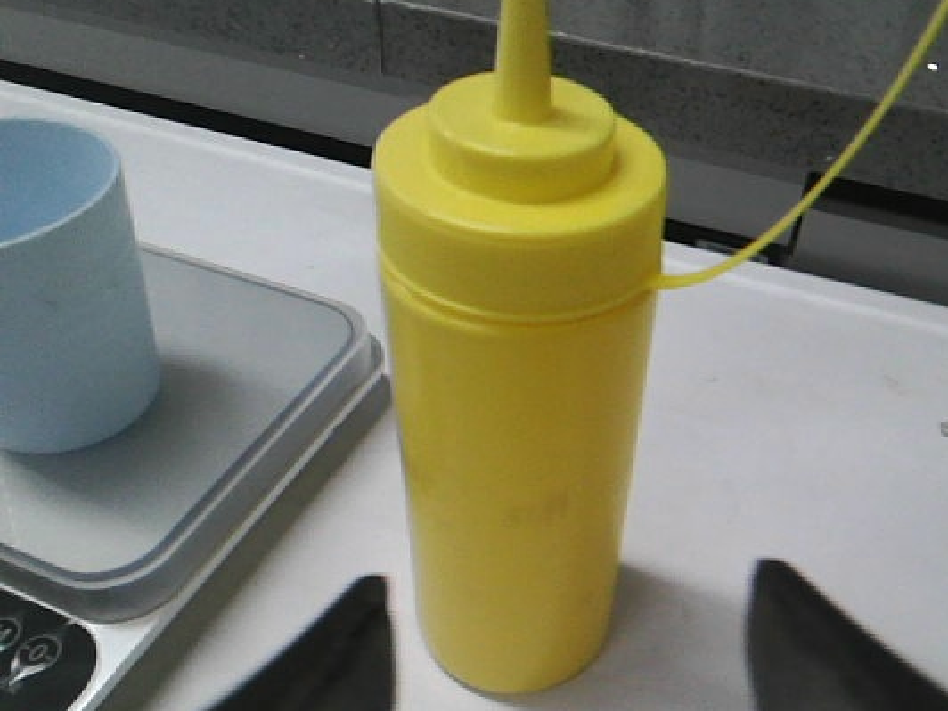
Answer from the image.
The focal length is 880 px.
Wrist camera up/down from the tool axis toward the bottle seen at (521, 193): up
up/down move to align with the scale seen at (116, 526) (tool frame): down 5.7 centimetres
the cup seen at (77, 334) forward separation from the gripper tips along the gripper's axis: 14.0 centimetres
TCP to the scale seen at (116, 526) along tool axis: 13.2 centimetres
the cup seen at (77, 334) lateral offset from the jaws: left 14.1 centimetres
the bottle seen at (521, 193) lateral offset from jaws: left 1.2 centimetres
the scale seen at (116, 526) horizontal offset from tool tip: left 13.6 centimetres
